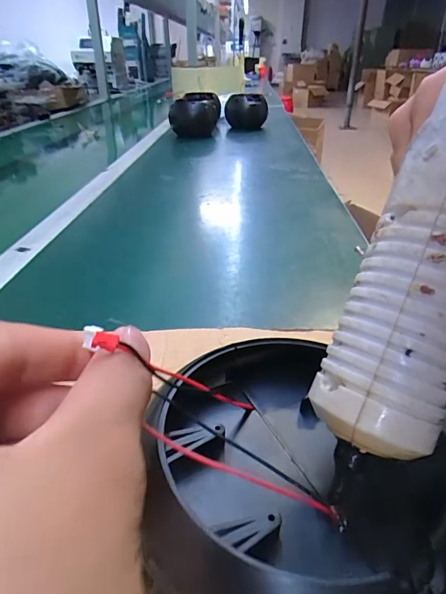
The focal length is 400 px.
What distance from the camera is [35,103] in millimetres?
1381

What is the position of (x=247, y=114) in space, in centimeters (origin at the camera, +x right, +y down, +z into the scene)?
(7.2, -54.6, 120.5)

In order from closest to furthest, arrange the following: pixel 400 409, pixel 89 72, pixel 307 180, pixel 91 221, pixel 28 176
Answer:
pixel 400 409 → pixel 91 221 → pixel 307 180 → pixel 28 176 → pixel 89 72

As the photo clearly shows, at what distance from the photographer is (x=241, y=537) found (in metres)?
0.113

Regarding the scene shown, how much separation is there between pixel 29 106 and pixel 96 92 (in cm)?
78.7

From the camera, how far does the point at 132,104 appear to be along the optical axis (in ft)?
7.504

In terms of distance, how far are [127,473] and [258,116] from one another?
1292mm

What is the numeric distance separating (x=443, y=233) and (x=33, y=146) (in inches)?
59.68

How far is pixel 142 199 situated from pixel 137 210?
5.1 cm

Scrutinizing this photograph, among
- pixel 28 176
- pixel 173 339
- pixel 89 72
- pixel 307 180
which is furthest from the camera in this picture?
pixel 89 72

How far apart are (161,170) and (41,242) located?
1.142ft

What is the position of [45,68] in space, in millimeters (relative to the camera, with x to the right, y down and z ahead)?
(-648, -836, 1468)

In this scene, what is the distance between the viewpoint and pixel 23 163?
1.394 metres

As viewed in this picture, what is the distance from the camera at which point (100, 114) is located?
6.065 feet

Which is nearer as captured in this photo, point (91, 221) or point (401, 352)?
point (401, 352)

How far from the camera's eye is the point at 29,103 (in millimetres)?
1355

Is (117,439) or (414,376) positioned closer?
(117,439)

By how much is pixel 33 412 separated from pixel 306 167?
0.800 m

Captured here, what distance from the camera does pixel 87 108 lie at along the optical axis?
1.749m

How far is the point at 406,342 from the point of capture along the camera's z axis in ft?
0.362

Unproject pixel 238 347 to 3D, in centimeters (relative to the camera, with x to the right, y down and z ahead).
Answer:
(0.7, 2.1, 17.2)

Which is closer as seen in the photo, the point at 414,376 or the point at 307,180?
the point at 414,376

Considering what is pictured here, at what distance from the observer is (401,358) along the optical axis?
4.33 inches
